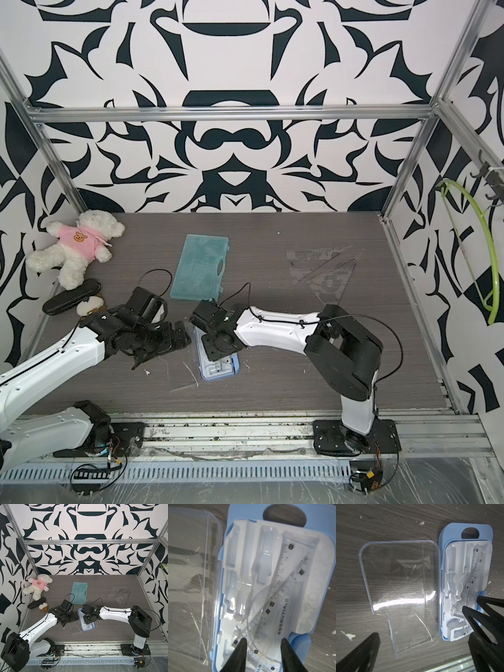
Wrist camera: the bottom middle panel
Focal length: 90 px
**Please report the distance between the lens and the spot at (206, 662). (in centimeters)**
15.1 centimeters

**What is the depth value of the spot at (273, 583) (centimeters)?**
8.4 centimeters

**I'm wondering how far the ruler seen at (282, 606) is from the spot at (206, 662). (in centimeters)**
14.4 centimeters

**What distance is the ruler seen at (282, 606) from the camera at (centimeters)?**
8.5 centimeters

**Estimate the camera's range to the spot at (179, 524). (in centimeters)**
12.3 centimeters

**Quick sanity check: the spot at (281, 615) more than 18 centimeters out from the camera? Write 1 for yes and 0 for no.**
0

